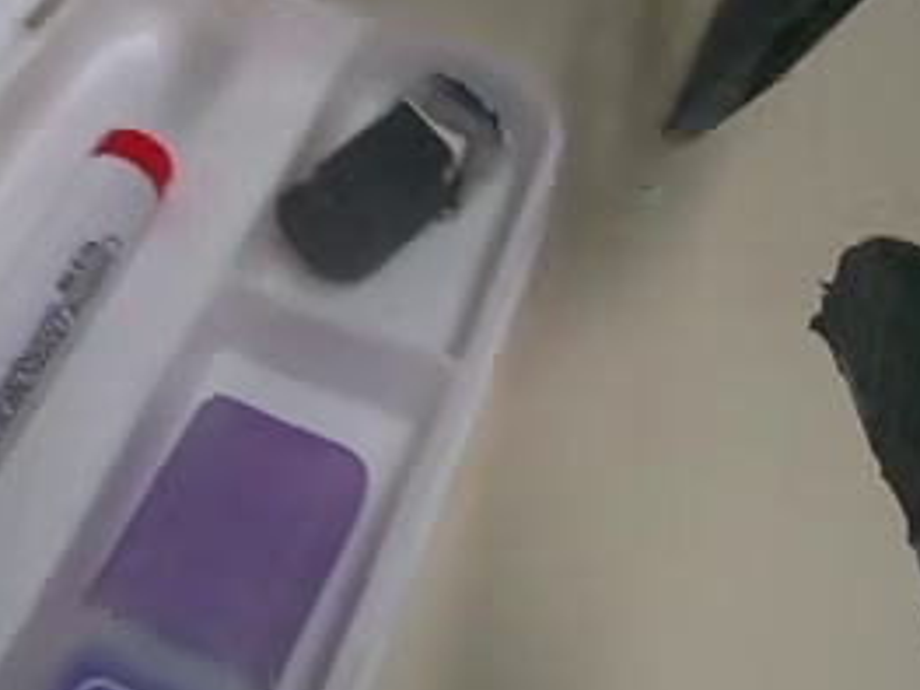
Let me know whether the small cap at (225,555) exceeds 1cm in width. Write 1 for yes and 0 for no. 1
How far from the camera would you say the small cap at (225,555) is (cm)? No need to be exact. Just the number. 18
